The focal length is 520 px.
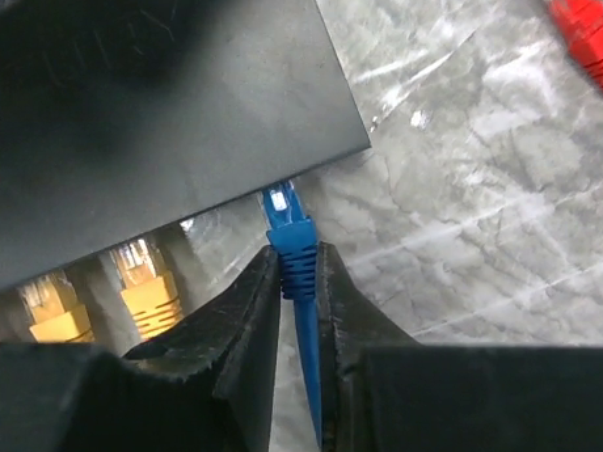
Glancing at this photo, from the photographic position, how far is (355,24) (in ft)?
0.508

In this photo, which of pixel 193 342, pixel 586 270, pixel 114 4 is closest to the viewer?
pixel 193 342

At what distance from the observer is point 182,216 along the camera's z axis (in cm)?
14.9

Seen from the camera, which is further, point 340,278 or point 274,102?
point 274,102

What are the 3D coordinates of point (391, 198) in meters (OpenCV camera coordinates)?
(0.028, -0.009, 0.161)

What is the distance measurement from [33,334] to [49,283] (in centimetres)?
1.6

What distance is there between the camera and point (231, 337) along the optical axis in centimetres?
8.3

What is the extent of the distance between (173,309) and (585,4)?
15.3 cm

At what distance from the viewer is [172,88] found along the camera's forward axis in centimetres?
14.4

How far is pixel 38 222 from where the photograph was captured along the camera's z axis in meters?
0.147

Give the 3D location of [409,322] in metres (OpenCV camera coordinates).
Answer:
(0.035, 0.031, 0.166)

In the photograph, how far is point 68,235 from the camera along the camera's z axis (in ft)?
0.484

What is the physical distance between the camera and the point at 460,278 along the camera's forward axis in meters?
0.163

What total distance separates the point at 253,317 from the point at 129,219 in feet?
0.226

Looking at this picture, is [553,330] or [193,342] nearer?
[193,342]

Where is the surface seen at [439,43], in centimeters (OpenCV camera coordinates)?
(4.3, -5.6, 15.5)

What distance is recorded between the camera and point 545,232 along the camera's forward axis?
0.161 metres

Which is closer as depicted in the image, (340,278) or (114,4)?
(340,278)

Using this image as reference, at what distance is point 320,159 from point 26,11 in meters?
0.090

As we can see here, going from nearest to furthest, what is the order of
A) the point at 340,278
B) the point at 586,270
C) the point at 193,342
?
the point at 193,342, the point at 340,278, the point at 586,270

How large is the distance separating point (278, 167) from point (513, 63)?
0.262ft

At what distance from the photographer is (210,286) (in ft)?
0.549

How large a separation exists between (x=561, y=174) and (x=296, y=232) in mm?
86
